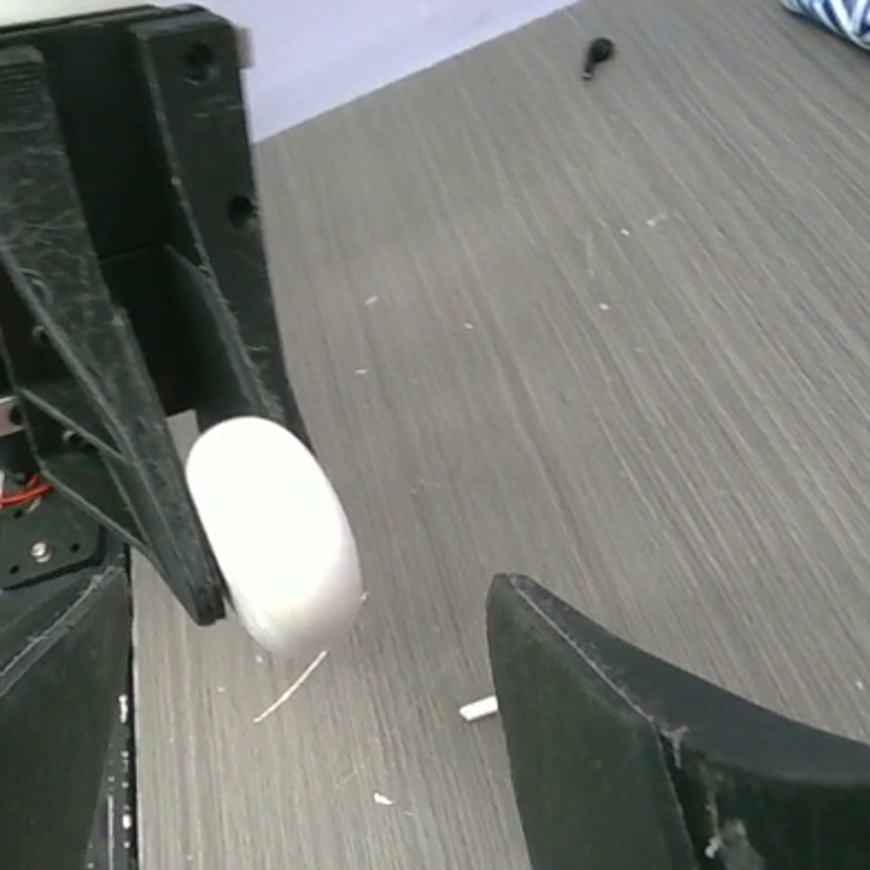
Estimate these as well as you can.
> To get my fingers lined up with the white earbud at 265,496, which way and how far do I move sideways?
About 0.7 cm to the left.
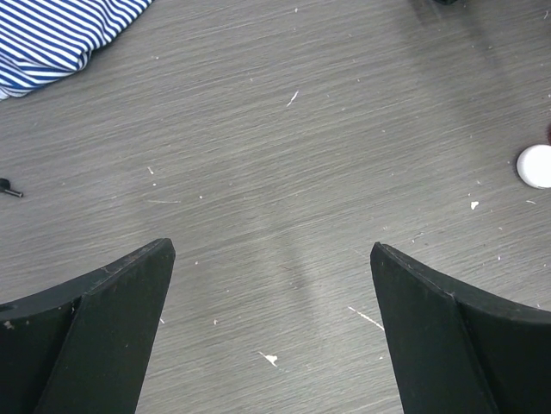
> To get my fingers lined up with the white disc at 535,159, which way and how far do I move sideways?
About 28.9 cm to the right.
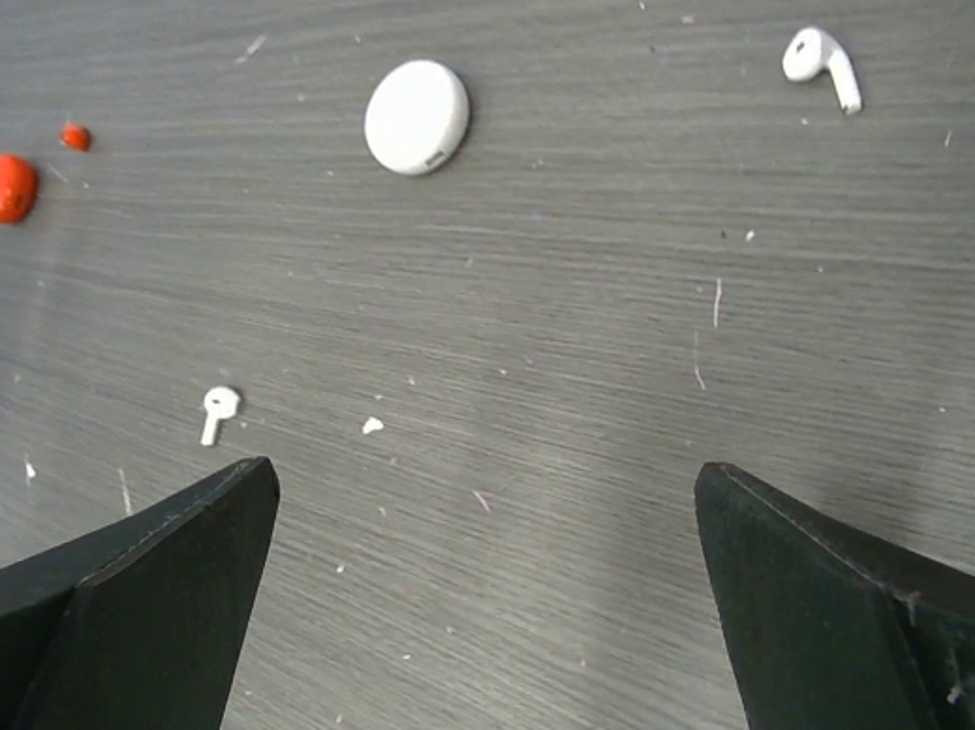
> To get my fingers lined up with the earbud at 814,51, which way and how far do I move sideways?
About 10.6 cm to the right.
